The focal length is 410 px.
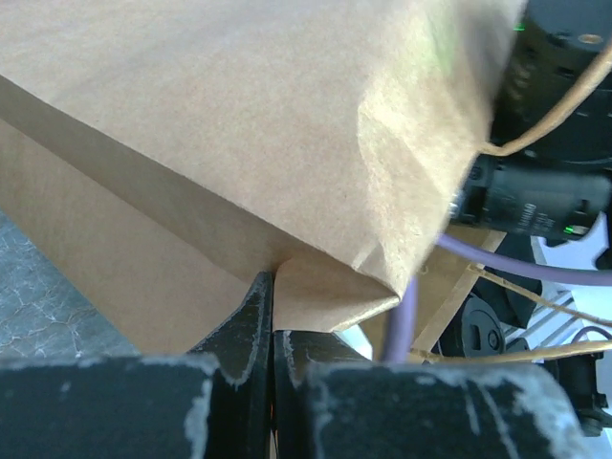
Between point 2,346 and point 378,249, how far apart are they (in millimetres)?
282

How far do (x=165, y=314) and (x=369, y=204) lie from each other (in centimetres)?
10.4

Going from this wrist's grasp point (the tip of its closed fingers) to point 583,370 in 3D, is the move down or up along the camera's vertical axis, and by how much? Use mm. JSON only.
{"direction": "down", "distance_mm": 131}

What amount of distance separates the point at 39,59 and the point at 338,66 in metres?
0.114

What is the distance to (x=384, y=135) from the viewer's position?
12.6 cm

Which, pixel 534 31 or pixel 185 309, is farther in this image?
pixel 185 309

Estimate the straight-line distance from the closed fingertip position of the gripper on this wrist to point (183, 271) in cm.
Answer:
3.7

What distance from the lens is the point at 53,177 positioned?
6.89 inches

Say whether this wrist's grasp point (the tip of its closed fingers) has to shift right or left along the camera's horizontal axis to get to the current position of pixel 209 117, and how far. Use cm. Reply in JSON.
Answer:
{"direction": "left", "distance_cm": 1.8}

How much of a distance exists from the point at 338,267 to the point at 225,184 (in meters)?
0.040

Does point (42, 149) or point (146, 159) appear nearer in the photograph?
point (146, 159)

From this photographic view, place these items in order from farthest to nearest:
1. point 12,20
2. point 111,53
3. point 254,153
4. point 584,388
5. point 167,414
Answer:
1. point 584,388
2. point 12,20
3. point 111,53
4. point 254,153
5. point 167,414

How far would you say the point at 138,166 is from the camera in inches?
5.16

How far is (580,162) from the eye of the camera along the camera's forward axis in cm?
17.1

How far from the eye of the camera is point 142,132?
128 mm

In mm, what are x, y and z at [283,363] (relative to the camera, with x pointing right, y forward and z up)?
(-4, 74, -24)

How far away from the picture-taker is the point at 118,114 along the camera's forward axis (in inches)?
5.23

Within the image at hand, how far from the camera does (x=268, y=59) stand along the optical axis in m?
0.136

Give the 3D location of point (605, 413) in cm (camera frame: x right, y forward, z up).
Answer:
(30.1, 43.2, -18.5)

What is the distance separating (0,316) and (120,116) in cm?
21.9

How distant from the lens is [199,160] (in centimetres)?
12.0

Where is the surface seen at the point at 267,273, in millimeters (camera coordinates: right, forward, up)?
(-13, 138, -15)

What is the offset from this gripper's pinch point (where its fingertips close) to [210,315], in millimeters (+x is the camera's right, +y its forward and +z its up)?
(-25, 7, -14)

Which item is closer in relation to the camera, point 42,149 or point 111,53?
point 111,53

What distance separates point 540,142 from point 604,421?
420 millimetres

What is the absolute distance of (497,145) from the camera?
0.567ft

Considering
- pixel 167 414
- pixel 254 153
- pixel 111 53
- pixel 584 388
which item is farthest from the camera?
pixel 584 388
